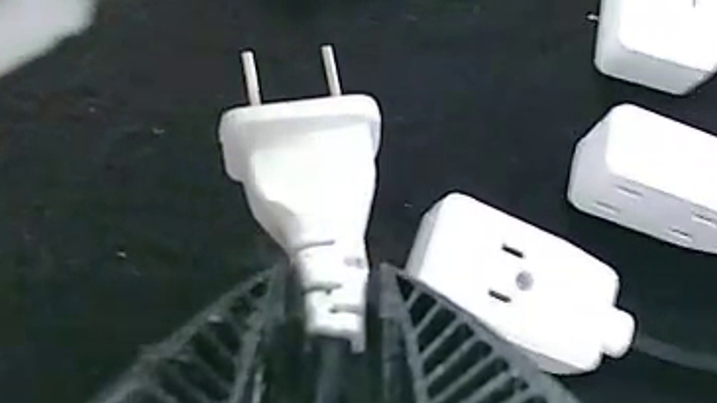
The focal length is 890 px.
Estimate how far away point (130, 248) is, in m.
0.215
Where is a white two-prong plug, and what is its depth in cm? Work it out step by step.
Location: (301, 156)
Opposite edges: (246, 189), (372, 200)
Apparent span = √((372 - 246)² + (200 - 189)²) = 126 px
True span ≈ 1.8 cm
Depth = focal length · true span / apparent span = 890 · 1.8 / 126 = 12.7 cm
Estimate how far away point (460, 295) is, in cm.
20.8
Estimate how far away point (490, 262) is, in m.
0.212
